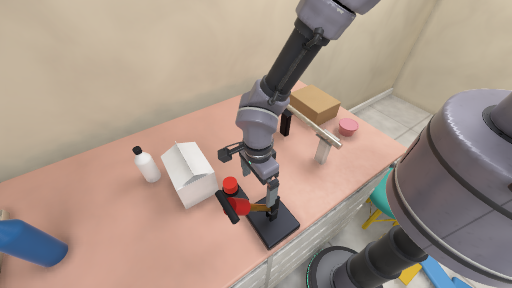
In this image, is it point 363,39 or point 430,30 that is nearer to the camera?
point 363,39

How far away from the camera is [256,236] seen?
713mm

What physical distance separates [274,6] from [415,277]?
201.2 centimetres

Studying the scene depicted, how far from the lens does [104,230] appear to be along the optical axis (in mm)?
730

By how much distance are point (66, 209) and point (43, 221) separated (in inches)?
2.81

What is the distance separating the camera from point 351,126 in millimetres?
1021

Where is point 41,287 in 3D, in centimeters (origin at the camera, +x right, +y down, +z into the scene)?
(-63.5, 42.5, 61.5)

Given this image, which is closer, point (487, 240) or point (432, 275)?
point (487, 240)

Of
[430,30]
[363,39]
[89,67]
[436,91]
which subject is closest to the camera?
[89,67]

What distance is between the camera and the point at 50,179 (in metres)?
0.879

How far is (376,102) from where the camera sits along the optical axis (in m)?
2.873

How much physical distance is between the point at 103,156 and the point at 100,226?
362mm

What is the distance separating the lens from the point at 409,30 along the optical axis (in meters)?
2.270

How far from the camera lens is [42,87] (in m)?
0.851

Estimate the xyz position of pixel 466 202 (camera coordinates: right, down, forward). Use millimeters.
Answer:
(367, 102, 362)

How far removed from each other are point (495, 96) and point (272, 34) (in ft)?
3.710

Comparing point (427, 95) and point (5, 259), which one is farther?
point (427, 95)

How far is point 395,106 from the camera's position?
2.807 metres

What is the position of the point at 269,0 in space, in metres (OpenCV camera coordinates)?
(0.076, -0.809, 1.171)

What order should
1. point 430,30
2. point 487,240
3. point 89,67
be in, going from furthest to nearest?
point 430,30
point 89,67
point 487,240

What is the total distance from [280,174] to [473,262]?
59.1cm

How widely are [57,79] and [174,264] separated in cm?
88.7

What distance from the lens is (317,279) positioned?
1.208 meters
